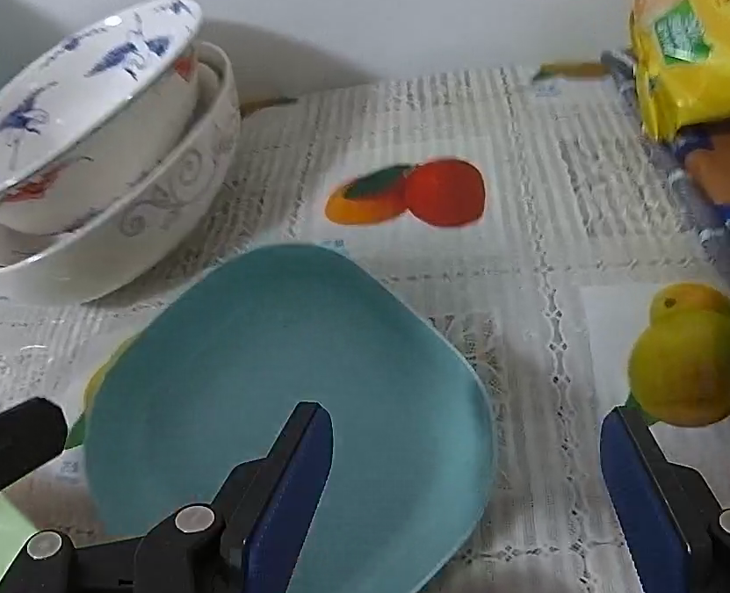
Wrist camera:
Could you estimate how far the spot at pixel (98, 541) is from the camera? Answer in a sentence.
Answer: From the lens, the spot at pixel (98, 541) is about 201 millimetres away.
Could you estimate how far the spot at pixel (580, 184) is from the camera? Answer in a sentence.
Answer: From the lens, the spot at pixel (580, 184) is about 258 millimetres away.
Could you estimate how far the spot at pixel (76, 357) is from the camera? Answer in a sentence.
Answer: From the lens, the spot at pixel (76, 357) is about 262 millimetres away.
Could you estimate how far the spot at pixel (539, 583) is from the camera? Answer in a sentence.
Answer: From the lens, the spot at pixel (539, 583) is about 158 millimetres away.
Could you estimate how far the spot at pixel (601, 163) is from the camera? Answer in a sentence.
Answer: From the lens, the spot at pixel (601, 163) is about 262 millimetres away.
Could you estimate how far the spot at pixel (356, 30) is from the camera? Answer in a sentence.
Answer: From the lens, the spot at pixel (356, 30) is about 334 millimetres away.
